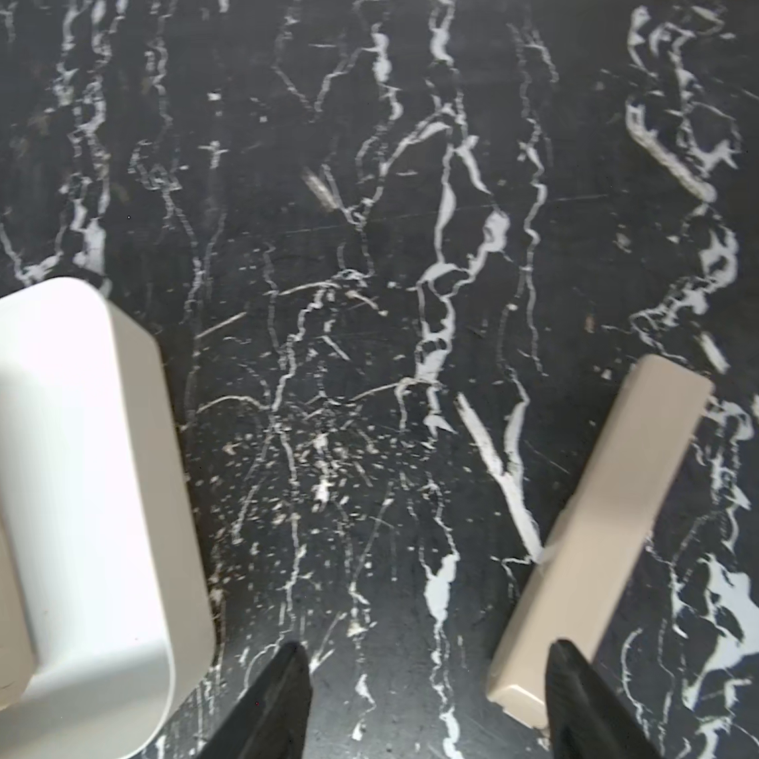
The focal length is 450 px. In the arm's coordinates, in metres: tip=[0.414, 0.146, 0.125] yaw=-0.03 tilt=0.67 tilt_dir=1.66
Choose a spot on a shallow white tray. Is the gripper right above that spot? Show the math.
Shallow white tray: pixel (61, 366)
Spot straight below the gripper: (459, 579)
Offset right in the picture ≈ -0.209 m
Offset up in the picture ≈ 0.096 m
Picture right, in the arm's axes = (cos(yaw), sin(yaw)) = (cos(-0.03), sin(-0.03)) = (1.000, -0.030)
Picture up, in the arm's axes = (-sin(yaw), cos(yaw)) = (0.030, 1.000)
Move = offset right × picture right + offset up × picture up = -0.209 × (1.000, -0.030) + 0.096 × (0.030, 1.000) = (-0.206, 0.102) m
Target = tip + move = (0.414, 0.146) + (-0.206, 0.102) = (0.208, 0.248) m
Length of the move = √((-0.206)² + 0.102²) = 0.230 m
Lined up (within 0.02 m)? 0.230 ≥ 0.02, so no
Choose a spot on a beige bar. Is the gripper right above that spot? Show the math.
Beige bar: pixel (579, 578)
Spot straight below the gripper: (459, 579)
Offset right in the picture ≈ 0.047 m
Offset up in the picture ≈ 0.006 m
Picture right, in the arm's axes = (cos(yaw), sin(yaw)) = (cos(-0.03), sin(-0.03)) = (1.000, -0.030)
Picture up, in the arm's axes = (-sin(yaw), cos(yaw)) = (0.030, 1.000)
Move = offset right × picture right + offset up × picture up = 0.047 × (1.000, -0.030) + 0.006 × (0.030, 1.000) = (0.047, 0.005) m
Target = tip + move = (0.414, 0.146) + (0.047, 0.005) = (0.461, 0.151) m
Length of the move = √(0.047² + 0.005²) = 0.047 m
Lined up (within 0.02 m)? 0.047 ≥ 0.02, so no
